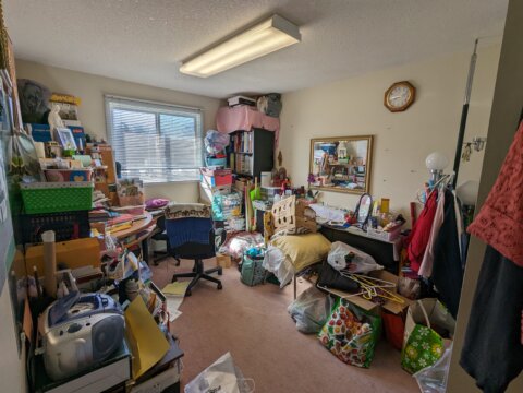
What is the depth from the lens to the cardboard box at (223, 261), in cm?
320.9
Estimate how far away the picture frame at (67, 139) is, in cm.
229.5
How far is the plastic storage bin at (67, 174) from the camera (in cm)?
149.9
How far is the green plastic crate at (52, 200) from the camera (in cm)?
126.8
